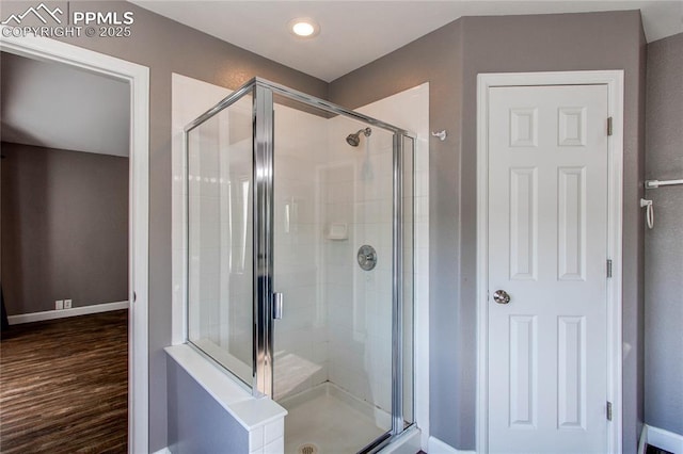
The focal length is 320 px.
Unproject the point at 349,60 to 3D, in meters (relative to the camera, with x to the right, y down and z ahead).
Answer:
(0.06, -1.19, 2.29)

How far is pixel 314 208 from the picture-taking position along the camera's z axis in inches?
93.0

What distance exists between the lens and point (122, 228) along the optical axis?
17.2 ft

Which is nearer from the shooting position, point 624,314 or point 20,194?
point 624,314

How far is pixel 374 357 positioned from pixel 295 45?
7.09 ft

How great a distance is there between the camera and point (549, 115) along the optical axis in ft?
5.67

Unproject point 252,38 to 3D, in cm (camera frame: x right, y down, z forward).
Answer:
(-56, -118, 201)

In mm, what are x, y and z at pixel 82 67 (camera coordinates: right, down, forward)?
(-1255, -774, 1553)

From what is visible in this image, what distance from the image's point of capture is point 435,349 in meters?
1.88

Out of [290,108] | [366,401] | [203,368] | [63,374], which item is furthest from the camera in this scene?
[63,374]

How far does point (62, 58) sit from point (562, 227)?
2611 mm

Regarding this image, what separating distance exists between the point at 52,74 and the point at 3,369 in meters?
2.72

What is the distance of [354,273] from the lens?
235 centimetres

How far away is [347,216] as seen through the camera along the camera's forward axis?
2.35 metres

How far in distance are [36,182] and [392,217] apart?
5.23 m

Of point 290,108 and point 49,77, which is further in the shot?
point 49,77

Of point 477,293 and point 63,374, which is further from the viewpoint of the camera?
point 63,374

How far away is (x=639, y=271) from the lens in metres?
1.76

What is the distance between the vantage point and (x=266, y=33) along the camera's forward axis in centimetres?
196

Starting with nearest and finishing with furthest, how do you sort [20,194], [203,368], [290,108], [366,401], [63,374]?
1. [203,368]
2. [290,108]
3. [366,401]
4. [63,374]
5. [20,194]

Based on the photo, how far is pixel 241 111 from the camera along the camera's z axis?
150 cm

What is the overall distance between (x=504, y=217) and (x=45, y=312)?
598 centimetres

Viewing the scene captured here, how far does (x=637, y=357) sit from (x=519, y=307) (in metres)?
0.67
